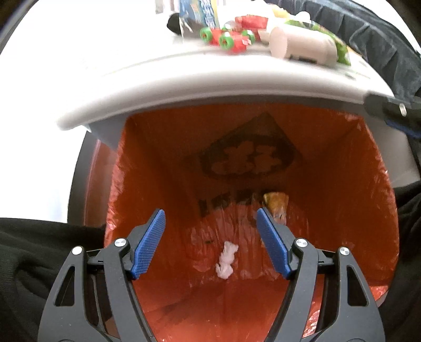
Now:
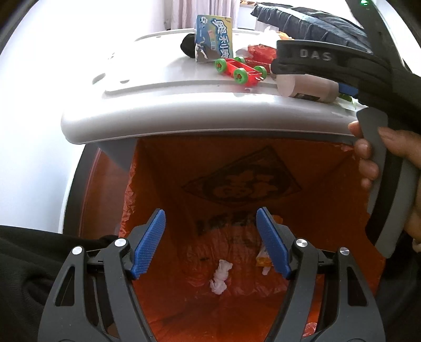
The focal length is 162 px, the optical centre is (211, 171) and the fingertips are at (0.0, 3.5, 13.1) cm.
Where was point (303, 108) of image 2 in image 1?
[299, 69]
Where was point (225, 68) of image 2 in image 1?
[211, 37]
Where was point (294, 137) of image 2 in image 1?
[294, 103]
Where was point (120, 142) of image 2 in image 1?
[109, 121]
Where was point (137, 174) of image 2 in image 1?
[125, 153]
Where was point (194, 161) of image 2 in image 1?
[187, 135]
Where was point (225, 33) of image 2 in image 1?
[209, 5]
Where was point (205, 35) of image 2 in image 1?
[188, 9]
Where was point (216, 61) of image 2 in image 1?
[201, 31]
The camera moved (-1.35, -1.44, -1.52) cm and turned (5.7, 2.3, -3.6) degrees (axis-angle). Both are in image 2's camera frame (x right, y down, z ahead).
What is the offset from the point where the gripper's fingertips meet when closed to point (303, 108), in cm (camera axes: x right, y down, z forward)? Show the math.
In image 1: (299, 69)
Lens distortion: too large to triangulate
Depth ≈ 15.7 cm
Right of the camera ≈ 10.7 cm
Down from the camera ≈ -7.4 cm
From the fingertips = (right, down, depth) − fingertips = (10.7, -7.4, 15.7) − (0.0, 3.5, 13.1) = (10.7, -10.9, 2.6) cm
Is that point where the fingertips would close? no
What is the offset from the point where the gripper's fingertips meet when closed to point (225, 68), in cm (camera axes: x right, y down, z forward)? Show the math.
In image 1: (211, 37)
Lens distortion: significant, but it mostly cancels in the depth
With the camera's turn undone = (211, 37) rotated by (-5.7, -2.3, 3.6) degrees = (212, 62)
Parallax in x = 212 − 225 = -13 px
Pixels from centre = 212 − 211 = 1 px
Depth = (focal length × move right − pixels from centre × move ahead) ÷ parallax = (162 × (-1.35) − 1 × (-1.52)) ÷ (-13) = (-218.7 − (-1.52)) ÷ (-13) = -217.18 ÷ (-13) = 16.7 cm
Right of the camera ≈ 1.7 cm
Down from the camera ≈ -12.4 cm
From the fingertips = (right, down, depth) − fingertips = (1.7, -12.4, 16.7) − (0.0, 3.5, 13.1) = (1.7, -15.9, 3.6) cm
Is that point where the fingertips would close? no
